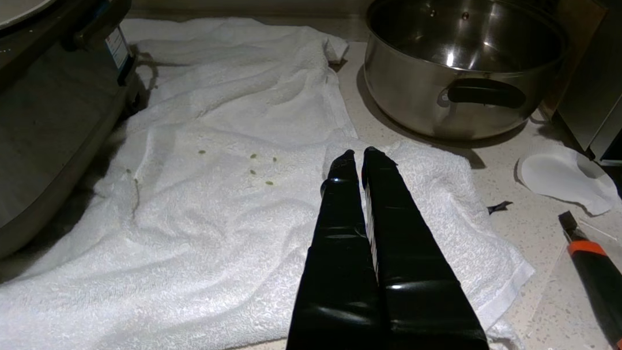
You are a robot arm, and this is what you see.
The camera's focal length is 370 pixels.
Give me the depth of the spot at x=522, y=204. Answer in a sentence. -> The z-distance from the camera to the spot at x=522, y=204 is 39.6 centimetres.
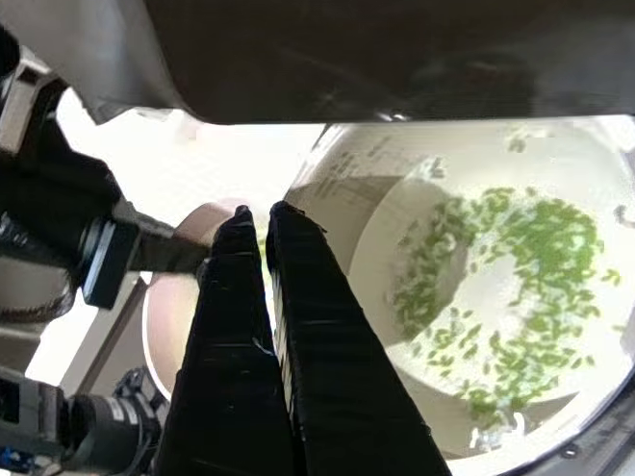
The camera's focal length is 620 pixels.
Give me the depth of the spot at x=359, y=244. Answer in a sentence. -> The z-distance from the camera to the spot at x=359, y=244 is 48.0 centimetres.
